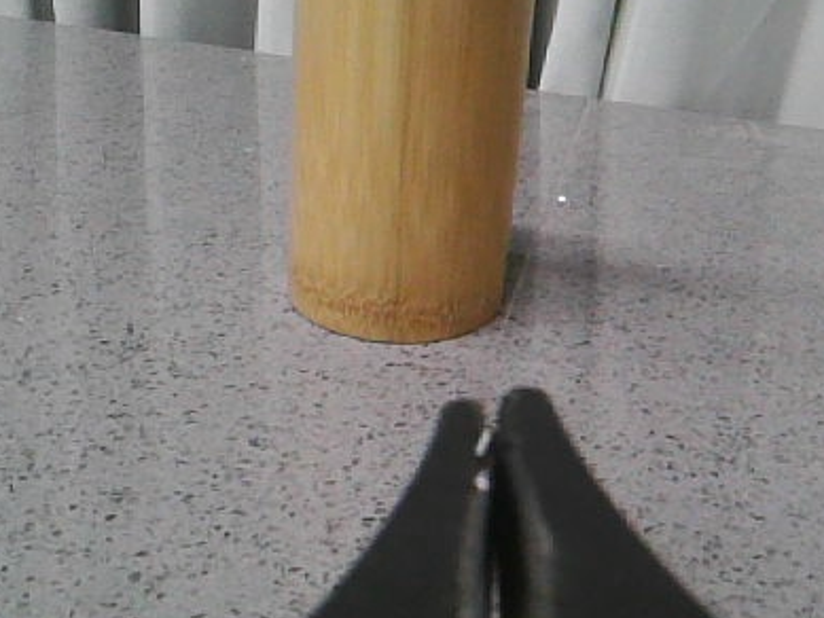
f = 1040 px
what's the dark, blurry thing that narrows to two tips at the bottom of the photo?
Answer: it looks like the gripper's own fingers.
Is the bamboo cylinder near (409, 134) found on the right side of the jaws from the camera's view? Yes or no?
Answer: No.
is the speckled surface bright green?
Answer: no, it's grey with dark specks.
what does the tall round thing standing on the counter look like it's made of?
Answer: it looks like it's made of bamboo or a similar light wood.
